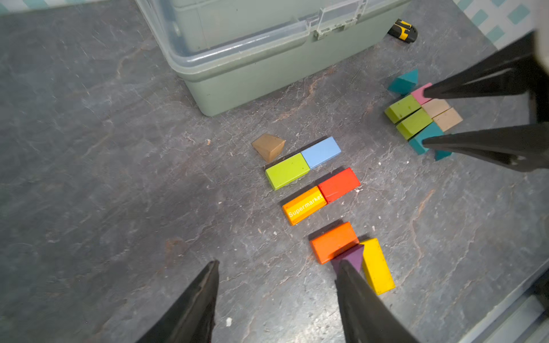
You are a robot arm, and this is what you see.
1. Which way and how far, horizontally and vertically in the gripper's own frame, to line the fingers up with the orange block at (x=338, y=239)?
Move 0.082 metres right and 0.110 metres down.
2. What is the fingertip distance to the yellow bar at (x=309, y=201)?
That's about 0.180 metres.
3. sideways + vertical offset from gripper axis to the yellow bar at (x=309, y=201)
Shift 0.046 metres right and 0.075 metres down.
